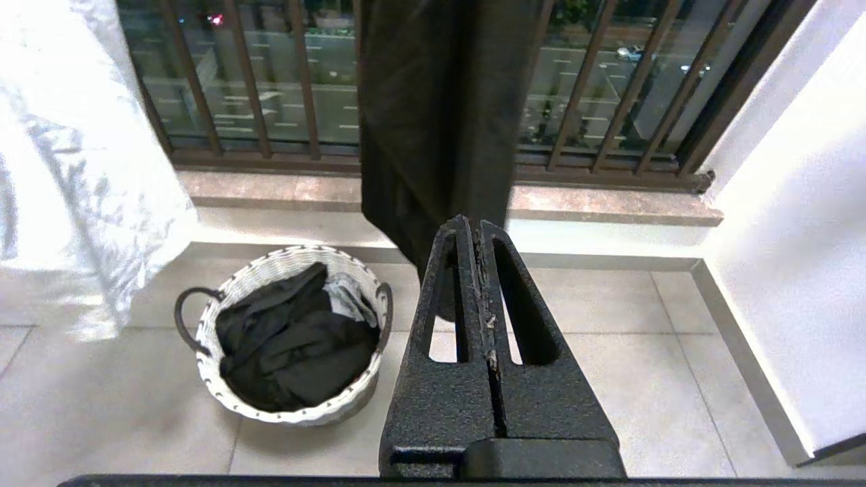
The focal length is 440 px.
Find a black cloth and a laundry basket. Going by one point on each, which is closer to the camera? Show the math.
Black cloth: pixel (299, 349), depth ≈ 83.9 cm
Laundry basket: pixel (284, 262), depth ≈ 96.1 cm
Comparison: 83.9 < 96.1
Closer to the camera: black cloth
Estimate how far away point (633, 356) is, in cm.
121.6
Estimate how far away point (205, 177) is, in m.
1.15
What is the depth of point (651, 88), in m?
1.08
